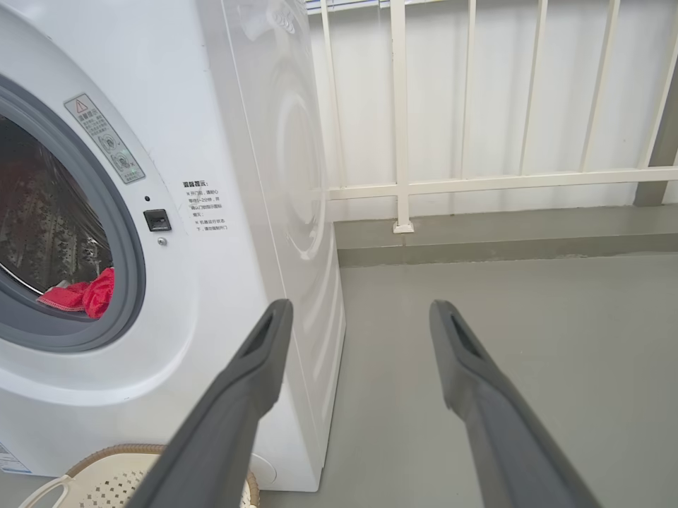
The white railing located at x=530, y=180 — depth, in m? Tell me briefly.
1.207 meters or so.
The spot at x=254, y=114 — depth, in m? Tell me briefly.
0.352 meters or so.
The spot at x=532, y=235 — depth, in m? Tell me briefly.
1.154 meters or so.
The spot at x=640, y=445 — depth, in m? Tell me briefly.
0.532 meters or so.
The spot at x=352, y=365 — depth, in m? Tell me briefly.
0.801 meters or so.
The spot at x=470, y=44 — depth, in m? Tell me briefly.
1.115 meters or so.
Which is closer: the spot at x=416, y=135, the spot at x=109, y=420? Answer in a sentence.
The spot at x=109, y=420 is closer to the camera.
